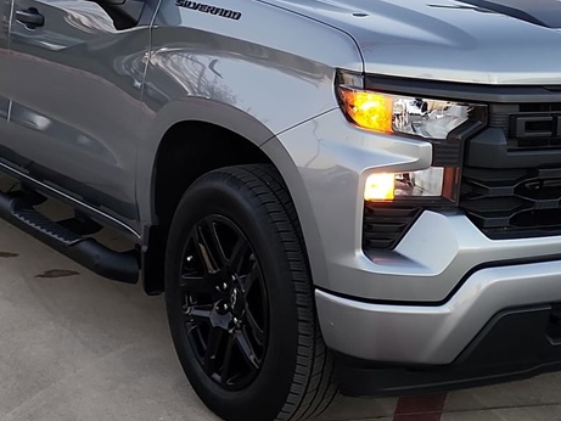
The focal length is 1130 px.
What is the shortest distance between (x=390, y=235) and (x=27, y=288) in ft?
8.50

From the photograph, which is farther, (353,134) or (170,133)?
(170,133)

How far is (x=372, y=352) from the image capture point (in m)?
3.16

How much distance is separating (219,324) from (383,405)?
71 cm

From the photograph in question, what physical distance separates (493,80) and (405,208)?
42cm

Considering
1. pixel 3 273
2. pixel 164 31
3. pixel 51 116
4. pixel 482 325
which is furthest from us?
pixel 3 273

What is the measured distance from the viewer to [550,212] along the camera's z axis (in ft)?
10.5

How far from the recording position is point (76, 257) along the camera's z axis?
4.35 m

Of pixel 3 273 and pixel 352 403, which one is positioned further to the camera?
pixel 3 273

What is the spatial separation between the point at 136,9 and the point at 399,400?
1670 millimetres

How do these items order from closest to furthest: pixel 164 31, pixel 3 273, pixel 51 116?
pixel 164 31, pixel 51 116, pixel 3 273

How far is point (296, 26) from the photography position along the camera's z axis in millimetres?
3292

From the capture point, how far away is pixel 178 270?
12.6 ft

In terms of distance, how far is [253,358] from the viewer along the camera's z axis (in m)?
3.59

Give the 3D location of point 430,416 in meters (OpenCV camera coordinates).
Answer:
(0.52, 0.71, 3.96)

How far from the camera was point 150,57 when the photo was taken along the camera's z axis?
3.89 m

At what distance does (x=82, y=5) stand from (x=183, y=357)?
54.9 inches

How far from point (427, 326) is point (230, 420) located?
94 cm

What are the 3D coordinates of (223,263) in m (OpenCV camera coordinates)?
(-0.18, 0.17, 3.67)

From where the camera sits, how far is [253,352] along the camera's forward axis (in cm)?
360

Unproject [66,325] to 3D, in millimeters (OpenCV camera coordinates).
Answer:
(-884, 472, 4759)

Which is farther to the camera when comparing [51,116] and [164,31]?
[51,116]

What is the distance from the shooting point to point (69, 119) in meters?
4.42
